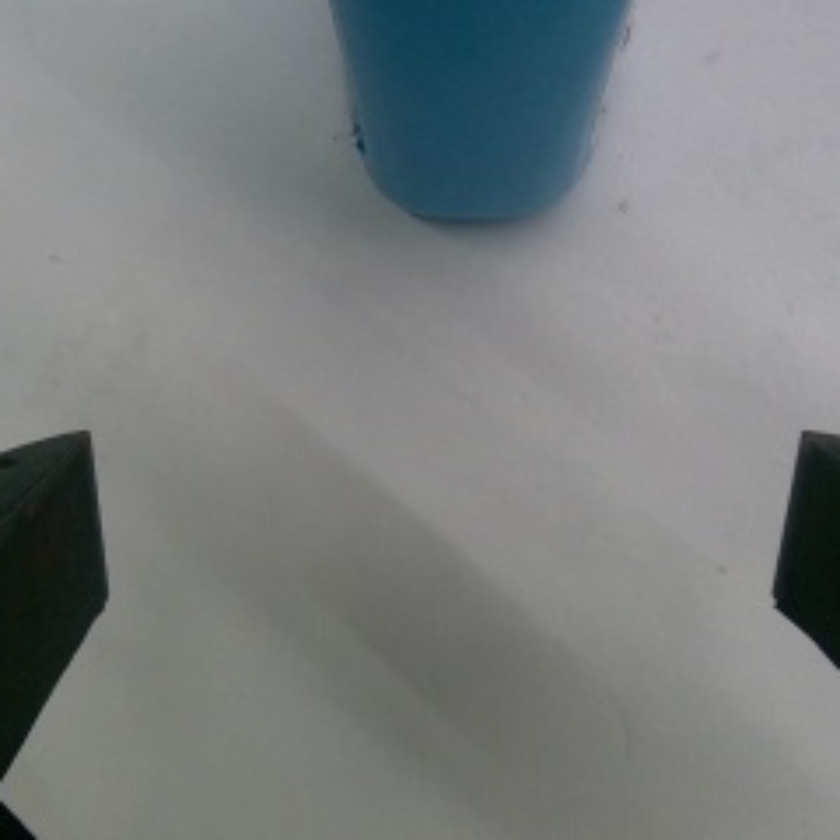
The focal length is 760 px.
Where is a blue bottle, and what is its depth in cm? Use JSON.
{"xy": [477, 75], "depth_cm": 9.9}
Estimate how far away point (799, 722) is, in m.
0.129
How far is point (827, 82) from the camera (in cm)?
14.4
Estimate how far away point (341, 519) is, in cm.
14.5
